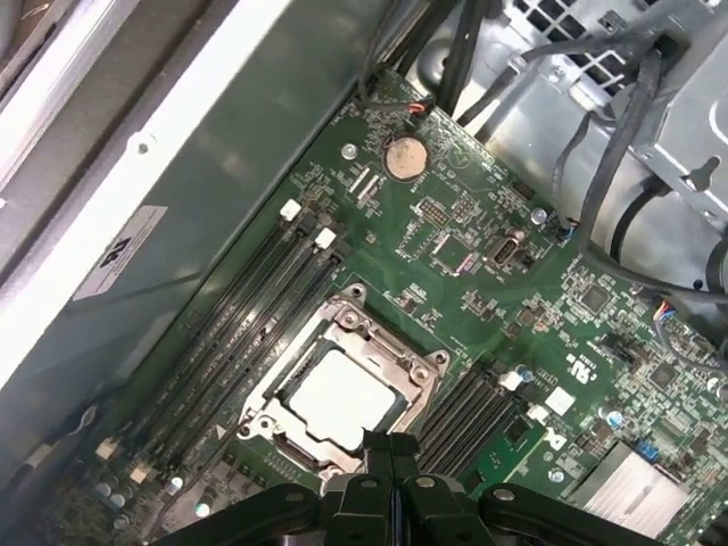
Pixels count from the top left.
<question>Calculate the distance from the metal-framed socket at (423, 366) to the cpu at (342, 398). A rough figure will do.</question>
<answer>4 cm</answer>
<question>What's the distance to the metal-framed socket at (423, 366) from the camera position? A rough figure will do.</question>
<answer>23 cm</answer>
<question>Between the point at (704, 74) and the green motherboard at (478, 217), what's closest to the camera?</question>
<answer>the point at (704, 74)</answer>
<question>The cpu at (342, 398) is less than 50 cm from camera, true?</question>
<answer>yes</answer>
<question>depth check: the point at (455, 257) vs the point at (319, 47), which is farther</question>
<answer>the point at (455, 257)</answer>
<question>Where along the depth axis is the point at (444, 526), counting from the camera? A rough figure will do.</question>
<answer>9 cm</answer>
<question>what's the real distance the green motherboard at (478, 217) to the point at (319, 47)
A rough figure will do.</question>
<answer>12 cm</answer>
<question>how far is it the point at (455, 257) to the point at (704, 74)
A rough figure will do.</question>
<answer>12 cm</answer>
